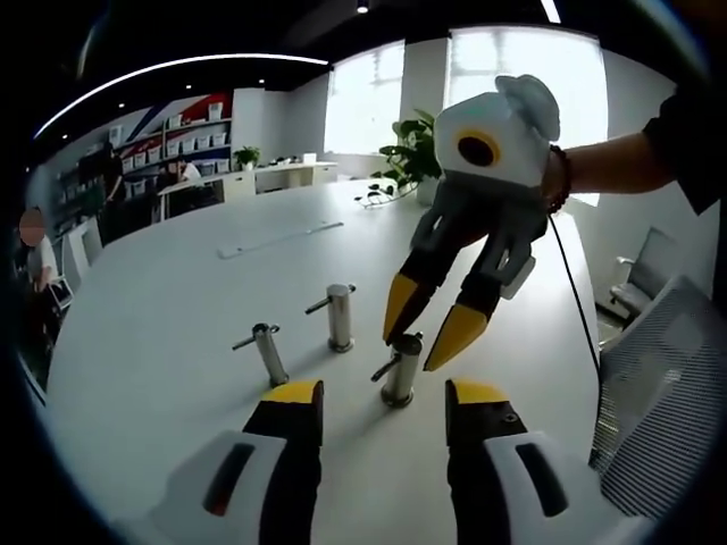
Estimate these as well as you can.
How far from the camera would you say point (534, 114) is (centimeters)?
9.3 centimeters

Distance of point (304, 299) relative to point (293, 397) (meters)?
0.219 meters

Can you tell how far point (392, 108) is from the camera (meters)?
2.836 meters

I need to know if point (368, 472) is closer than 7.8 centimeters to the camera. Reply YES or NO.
NO

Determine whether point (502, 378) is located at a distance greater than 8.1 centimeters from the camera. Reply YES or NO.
YES

